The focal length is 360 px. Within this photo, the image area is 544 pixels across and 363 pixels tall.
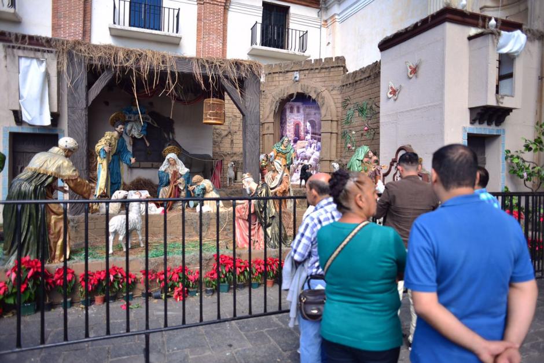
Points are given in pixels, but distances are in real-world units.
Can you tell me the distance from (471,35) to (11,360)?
9.56 meters

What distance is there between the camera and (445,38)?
7883 millimetres

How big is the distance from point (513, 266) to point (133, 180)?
11.8 m

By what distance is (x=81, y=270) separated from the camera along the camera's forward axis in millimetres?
4719

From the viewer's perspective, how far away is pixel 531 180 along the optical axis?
27.6 feet

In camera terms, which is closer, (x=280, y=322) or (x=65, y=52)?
(x=280, y=322)

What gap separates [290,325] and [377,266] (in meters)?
1.09

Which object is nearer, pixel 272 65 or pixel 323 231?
pixel 323 231

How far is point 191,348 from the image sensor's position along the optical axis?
3.30 metres

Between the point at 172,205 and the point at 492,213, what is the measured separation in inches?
317

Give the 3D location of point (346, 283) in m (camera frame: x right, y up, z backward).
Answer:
(0.35, -0.48, -1.71)

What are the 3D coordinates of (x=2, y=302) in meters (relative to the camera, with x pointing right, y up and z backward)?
(-3.01, -1.35, -4.06)

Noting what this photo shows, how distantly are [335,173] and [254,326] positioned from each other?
2472 millimetres

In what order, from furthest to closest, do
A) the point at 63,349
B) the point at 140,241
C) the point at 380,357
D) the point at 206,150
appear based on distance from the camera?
the point at 206,150 > the point at 140,241 > the point at 63,349 > the point at 380,357

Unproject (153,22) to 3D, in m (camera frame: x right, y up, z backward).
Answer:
(-4.71, 6.33, -14.48)

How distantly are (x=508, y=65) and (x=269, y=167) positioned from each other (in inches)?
237

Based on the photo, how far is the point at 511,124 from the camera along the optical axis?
866 centimetres

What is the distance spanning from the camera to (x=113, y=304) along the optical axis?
4.55 metres

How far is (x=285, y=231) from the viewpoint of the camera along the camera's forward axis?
21.5 ft

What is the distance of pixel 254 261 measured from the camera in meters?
5.31

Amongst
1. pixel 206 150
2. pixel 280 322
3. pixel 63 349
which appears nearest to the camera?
pixel 63 349

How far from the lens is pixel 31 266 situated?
414 centimetres

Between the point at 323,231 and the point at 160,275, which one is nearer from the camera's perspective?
the point at 323,231
